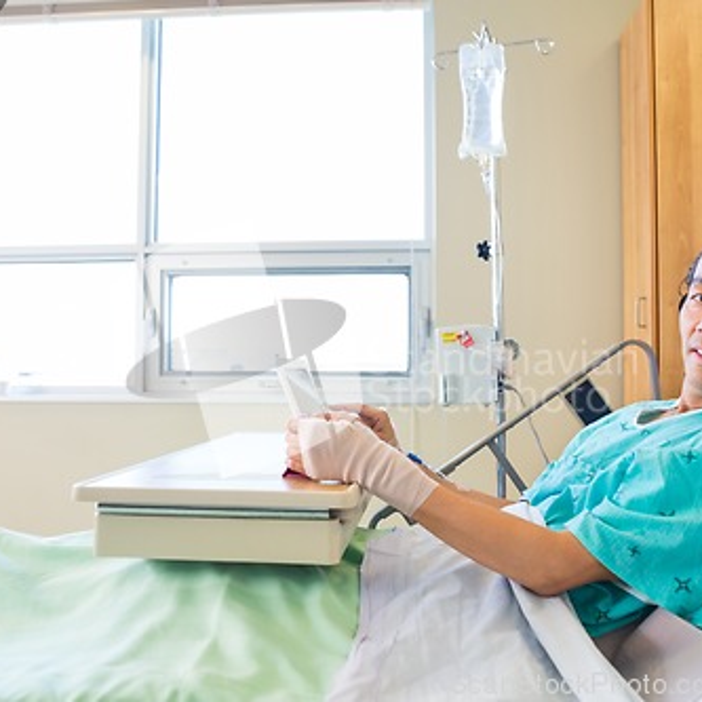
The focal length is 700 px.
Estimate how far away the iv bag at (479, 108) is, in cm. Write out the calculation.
Endpoints: (482, 42), (482, 159)
Actual span: about 32.6 cm
Apparent span = 159 - 42 = 117 px
Distance = focal length * actual span / apparent span = 700 * 32.6 / 117 = 195.0 cm
